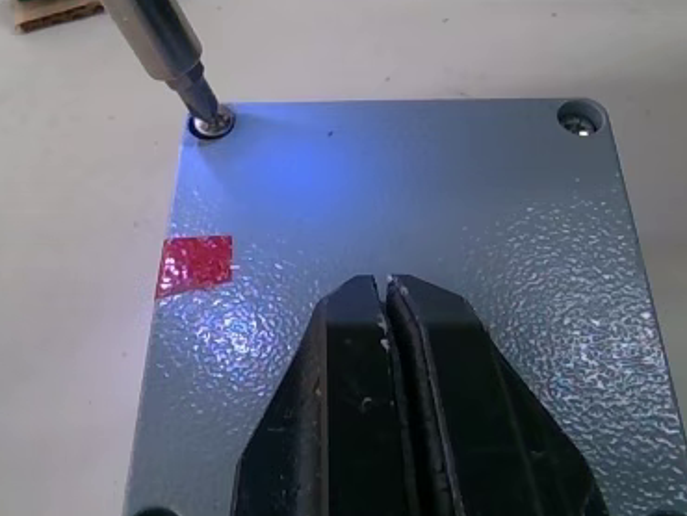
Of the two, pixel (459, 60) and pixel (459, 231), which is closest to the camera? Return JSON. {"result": "pixel (459, 231)"}
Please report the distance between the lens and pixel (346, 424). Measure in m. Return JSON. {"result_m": 0.066}
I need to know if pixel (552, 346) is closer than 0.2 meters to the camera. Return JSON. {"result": true}
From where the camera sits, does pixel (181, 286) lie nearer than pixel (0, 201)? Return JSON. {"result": true}
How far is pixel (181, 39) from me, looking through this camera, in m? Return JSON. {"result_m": 0.110}
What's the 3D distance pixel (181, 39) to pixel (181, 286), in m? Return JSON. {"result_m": 0.038}
